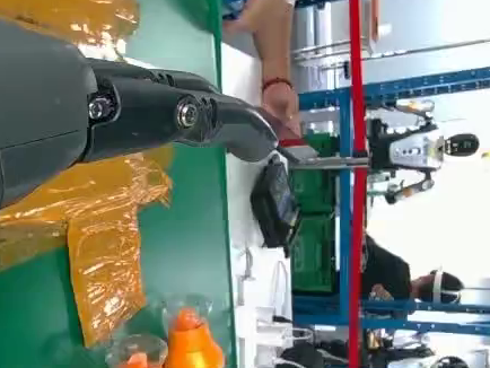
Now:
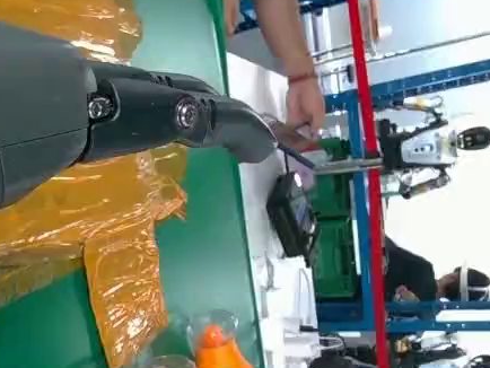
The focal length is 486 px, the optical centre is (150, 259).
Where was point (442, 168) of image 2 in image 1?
[427, 172]
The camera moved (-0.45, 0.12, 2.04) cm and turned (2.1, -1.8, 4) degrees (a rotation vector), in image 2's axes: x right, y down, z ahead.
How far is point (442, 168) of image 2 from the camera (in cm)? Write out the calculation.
In image 1: (427, 172)
Lens distortion: small
With the camera's turn undone = (427, 172) rotated by (-2.1, 1.8, -4) degrees = (439, 169)
Shift in x = 439 - 442 = -3 px, too small to triangulate
Estimated depth ≈ 370.1 cm
